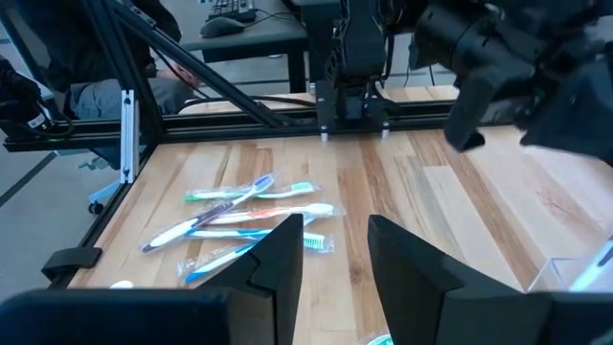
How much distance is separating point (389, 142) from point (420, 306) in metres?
0.49

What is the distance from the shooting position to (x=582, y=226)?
14.69 inches

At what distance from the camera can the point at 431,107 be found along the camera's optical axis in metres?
0.59

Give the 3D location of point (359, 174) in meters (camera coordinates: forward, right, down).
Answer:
(0.472, 0.081, 0.002)

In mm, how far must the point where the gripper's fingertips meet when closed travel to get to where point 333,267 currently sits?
257

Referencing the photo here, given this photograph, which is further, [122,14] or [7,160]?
[7,160]

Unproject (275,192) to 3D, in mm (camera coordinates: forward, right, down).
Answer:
(448, -45, 27)

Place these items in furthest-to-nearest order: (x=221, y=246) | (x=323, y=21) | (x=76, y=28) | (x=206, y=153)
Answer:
(x=76, y=28)
(x=323, y=21)
(x=206, y=153)
(x=221, y=246)

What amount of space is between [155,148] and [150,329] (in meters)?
0.59

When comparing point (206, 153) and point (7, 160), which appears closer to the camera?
point (206, 153)

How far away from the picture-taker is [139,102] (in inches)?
20.36

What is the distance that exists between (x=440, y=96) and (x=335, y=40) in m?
0.29

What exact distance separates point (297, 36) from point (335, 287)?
73.5cm

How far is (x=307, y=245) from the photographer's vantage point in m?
0.37

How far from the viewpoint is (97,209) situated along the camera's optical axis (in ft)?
5.44

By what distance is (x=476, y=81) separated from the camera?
17.6 centimetres

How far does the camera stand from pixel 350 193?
1.454 feet

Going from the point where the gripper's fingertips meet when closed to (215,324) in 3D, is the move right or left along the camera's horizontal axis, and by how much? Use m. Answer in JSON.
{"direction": "left", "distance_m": 0.021}

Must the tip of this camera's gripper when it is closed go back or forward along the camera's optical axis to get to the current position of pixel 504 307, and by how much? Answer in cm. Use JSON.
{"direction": "back", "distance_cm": 6.7}

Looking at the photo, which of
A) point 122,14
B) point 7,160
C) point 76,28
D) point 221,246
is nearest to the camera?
point 221,246

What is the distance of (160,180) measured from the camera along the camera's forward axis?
19.24 inches

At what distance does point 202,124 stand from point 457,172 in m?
0.46

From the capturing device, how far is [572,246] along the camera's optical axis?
0.35 metres

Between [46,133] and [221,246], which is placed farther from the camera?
[46,133]

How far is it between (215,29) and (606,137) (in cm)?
88.6

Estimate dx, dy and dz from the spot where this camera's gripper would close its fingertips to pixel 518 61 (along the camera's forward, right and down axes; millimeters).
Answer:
(88, 126, -90)

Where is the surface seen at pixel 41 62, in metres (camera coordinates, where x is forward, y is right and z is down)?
(1.144, -0.988, -0.413)
